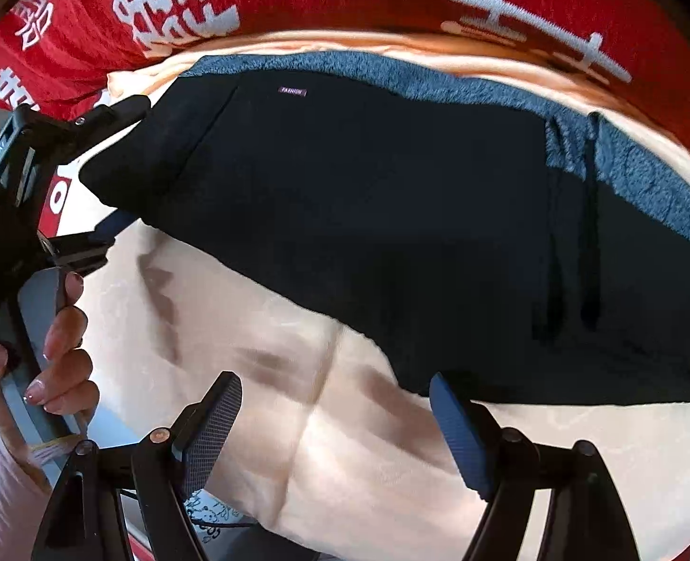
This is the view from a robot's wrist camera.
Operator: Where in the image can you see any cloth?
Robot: (366, 473)
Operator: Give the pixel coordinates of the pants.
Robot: (366, 212)
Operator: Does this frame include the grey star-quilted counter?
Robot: No.
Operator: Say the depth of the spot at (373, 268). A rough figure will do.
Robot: 161 mm.
